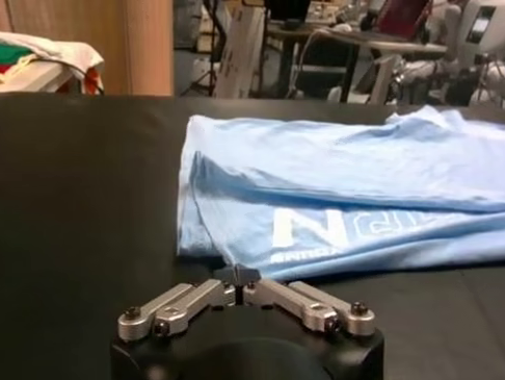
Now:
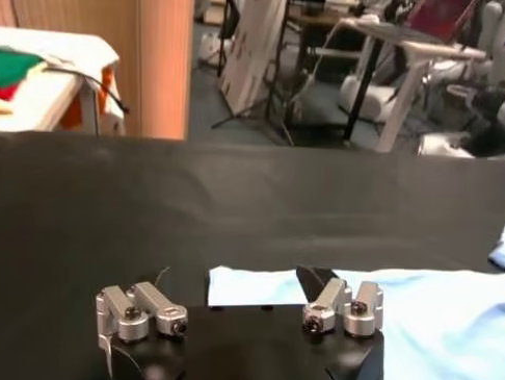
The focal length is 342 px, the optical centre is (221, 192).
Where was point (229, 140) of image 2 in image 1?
hidden
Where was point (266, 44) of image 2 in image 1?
[250, 57]
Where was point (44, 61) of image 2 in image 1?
[33, 53]
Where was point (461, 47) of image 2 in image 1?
[424, 43]
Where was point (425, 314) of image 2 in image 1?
[321, 177]
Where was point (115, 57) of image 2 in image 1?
[100, 59]
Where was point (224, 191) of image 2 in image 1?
[174, 120]
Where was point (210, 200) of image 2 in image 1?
[160, 125]
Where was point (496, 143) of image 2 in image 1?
hidden
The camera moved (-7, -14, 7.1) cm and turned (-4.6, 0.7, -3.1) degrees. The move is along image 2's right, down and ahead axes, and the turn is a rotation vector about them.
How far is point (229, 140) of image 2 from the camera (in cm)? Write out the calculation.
In image 1: hidden, so can't triangulate
Estimated depth ≈ 226.9 cm
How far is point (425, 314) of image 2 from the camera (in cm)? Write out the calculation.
In image 1: (321, 177)
Lens distortion: small
Corrected for the turn = (321, 177) rotated by (4.6, -0.7, 3.1) degrees = (318, 155)
Parallax in y = 155 - 314 = -159 px
Pixels from centre = 155 - 192 = -37 px
Depth = (focal length * move down - pixels from centre * move ahead) / parallax = (342 * (-14) - (-37) * 7.1) / (-159) = (-4788 - (-262.7)) / (-159) = -4525.3 / (-159) = 28.5 cm
